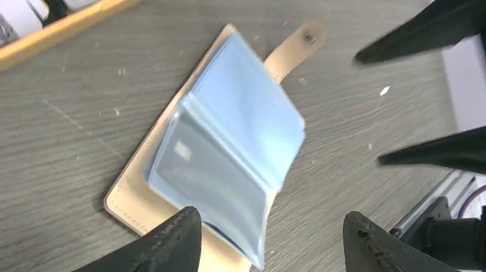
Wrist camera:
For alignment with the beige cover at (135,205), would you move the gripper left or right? left
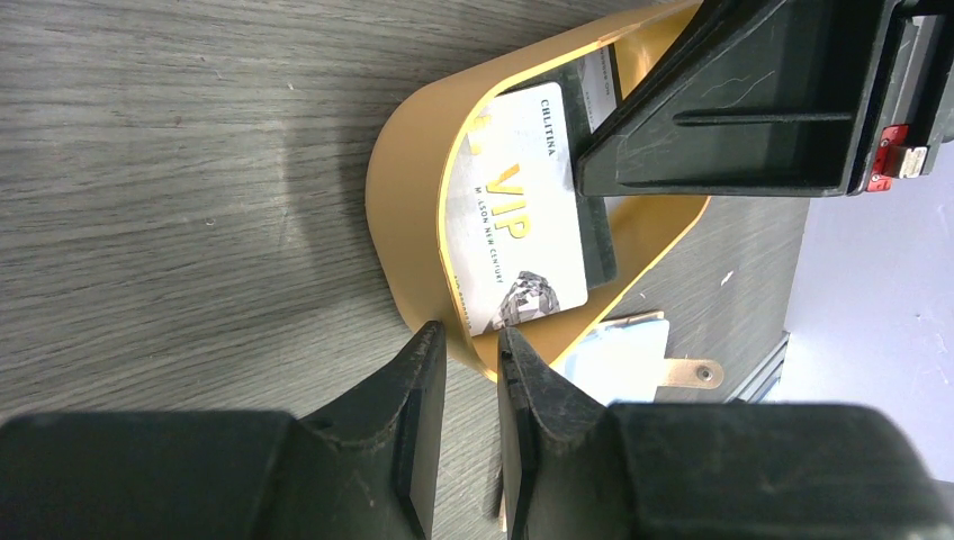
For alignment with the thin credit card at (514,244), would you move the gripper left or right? right
